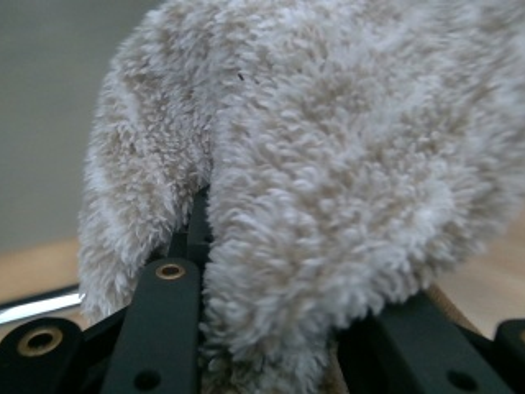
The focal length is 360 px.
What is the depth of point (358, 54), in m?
0.078
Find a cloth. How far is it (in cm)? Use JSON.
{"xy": [322, 164], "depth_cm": 7.3}
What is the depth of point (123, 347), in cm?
5.4
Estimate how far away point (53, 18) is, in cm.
23.3
